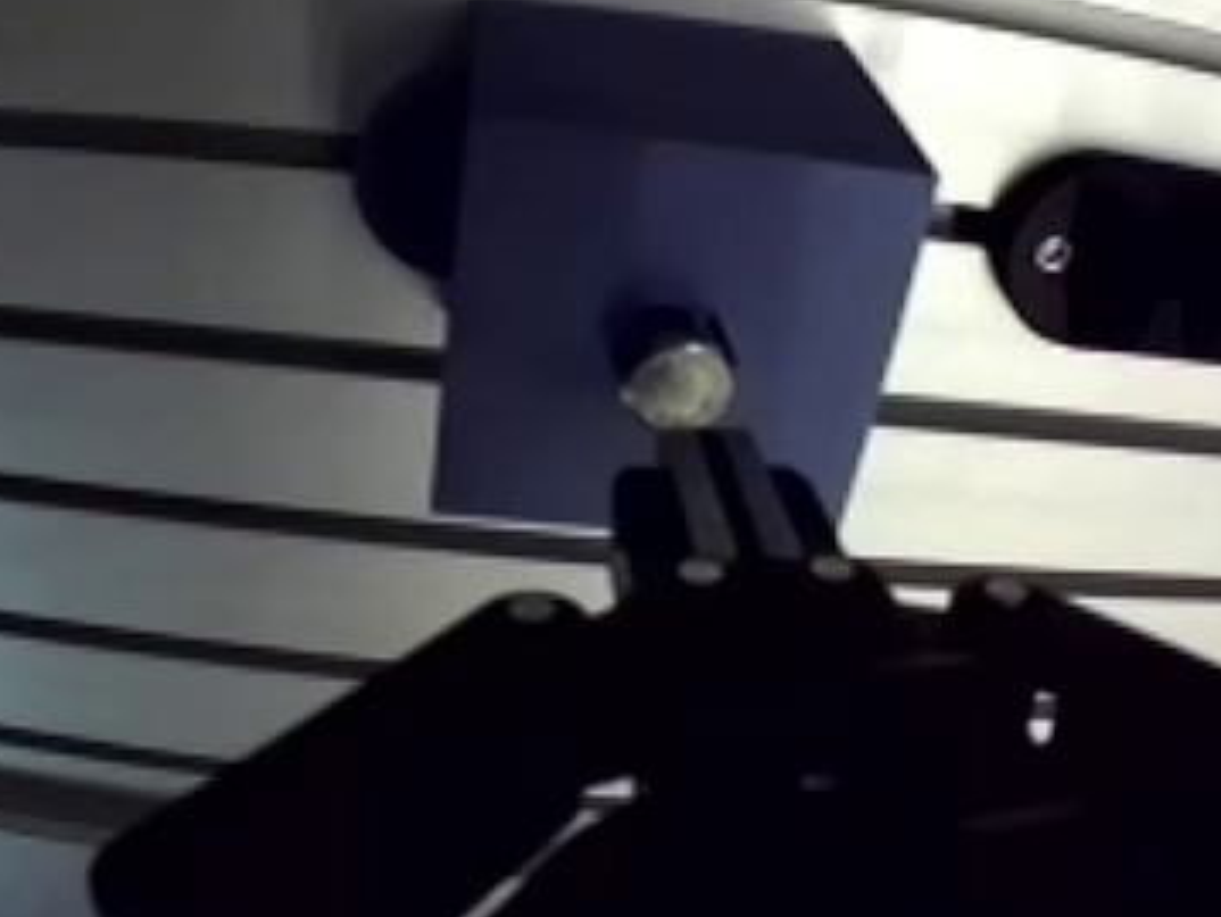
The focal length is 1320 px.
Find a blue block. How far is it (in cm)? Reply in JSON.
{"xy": [694, 175], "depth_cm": 19.6}
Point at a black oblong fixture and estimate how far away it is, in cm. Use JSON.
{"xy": [1161, 257], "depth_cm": 25.5}
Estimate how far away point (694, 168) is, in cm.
19.6
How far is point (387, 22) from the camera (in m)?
0.256
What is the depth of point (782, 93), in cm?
22.0
